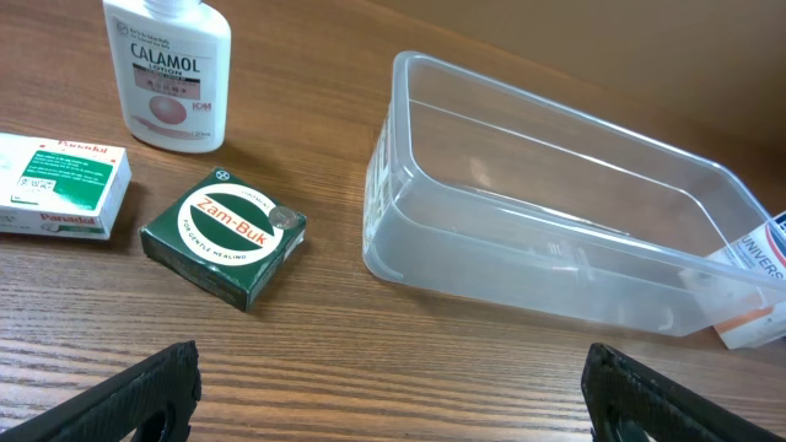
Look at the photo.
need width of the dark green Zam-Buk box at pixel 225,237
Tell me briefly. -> For the dark green Zam-Buk box at pixel 225,237, the width is 0.066 metres.
